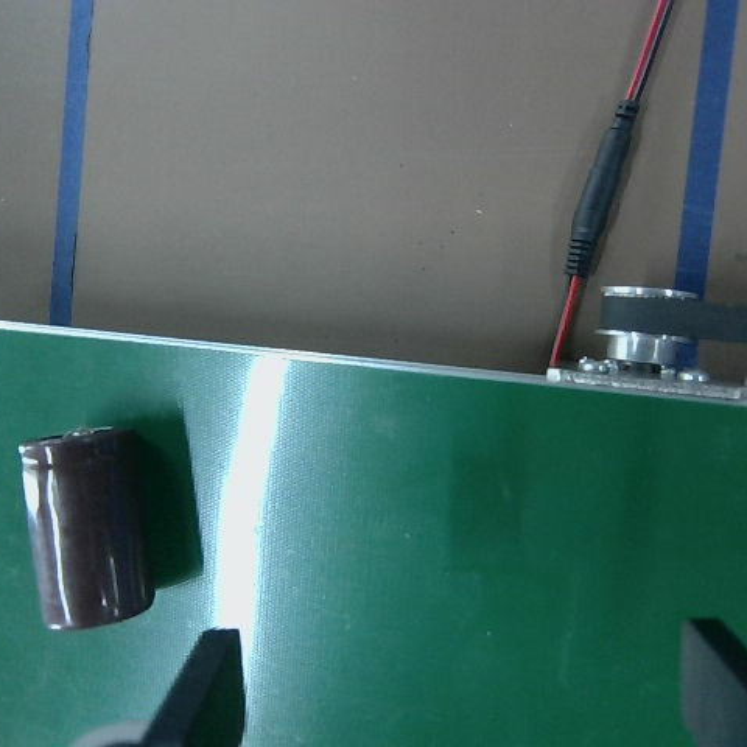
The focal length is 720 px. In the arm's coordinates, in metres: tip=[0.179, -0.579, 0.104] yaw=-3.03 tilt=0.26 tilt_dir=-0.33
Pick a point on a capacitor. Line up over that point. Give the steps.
Capacitor: pixel (80, 473)
Spot straight below the gripper: (482, 587)
Error right in the picture ≈ -0.112 m
Error up in the picture ≈ 0.033 m
Picture right, in the arm's axes = (cos(yaw), sin(yaw)) = (cos(-3.03), sin(-3.03)) = (-0.994, -0.111)
Picture up, in the arm's axes = (-sin(yaw), cos(yaw)) = (0.111, -0.994)
Move = error right · picture right + error up · picture up = -0.112 · (-0.994, -0.111) + 0.033 · (0.111, -0.994) = (0.115, -0.020) m
Target = tip + move = (0.179, -0.579) + (0.115, -0.020) = (0.294, -0.599) m
Length of the move = √(0.115² + (-0.020)²) = 0.117 m
Lined up already (within 0.02 m)? 0.117 ≥ 0.02, so no
